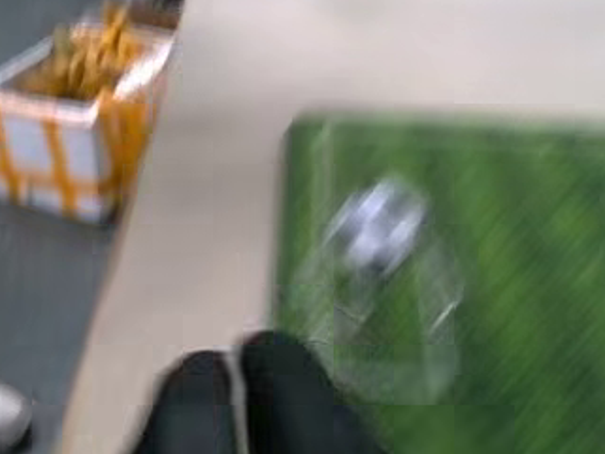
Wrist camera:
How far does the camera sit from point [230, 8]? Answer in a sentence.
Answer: The camera is separated from point [230, 8] by 0.408 meters.
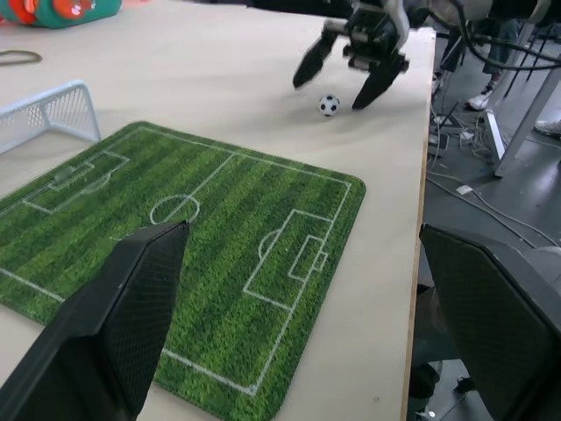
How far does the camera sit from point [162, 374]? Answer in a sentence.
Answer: The camera is separated from point [162, 374] by 0.154 meters.
